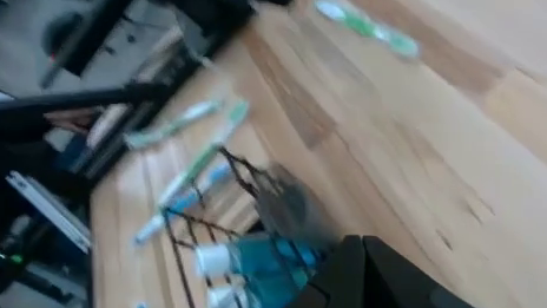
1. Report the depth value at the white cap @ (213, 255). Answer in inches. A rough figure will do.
Around 10 in.
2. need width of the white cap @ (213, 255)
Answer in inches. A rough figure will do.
I'd say 1 in.
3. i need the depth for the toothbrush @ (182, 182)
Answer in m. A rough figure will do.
Looks like 0.48 m.
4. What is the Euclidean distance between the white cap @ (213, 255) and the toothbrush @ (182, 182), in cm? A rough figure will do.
roughly 25 cm
